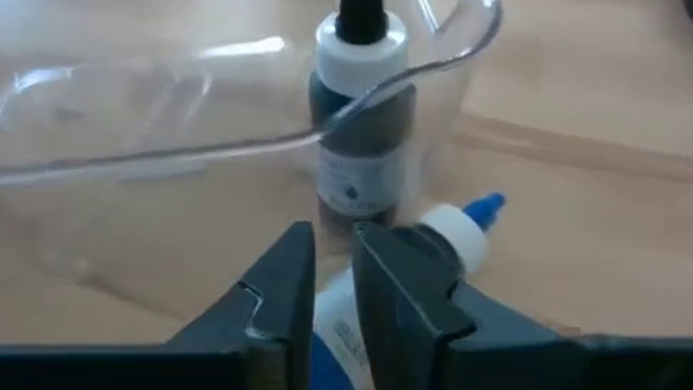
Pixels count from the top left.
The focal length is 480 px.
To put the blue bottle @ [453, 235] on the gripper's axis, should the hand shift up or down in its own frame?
Shift down.
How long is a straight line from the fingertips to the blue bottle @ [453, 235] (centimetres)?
It measures 8.2 cm.
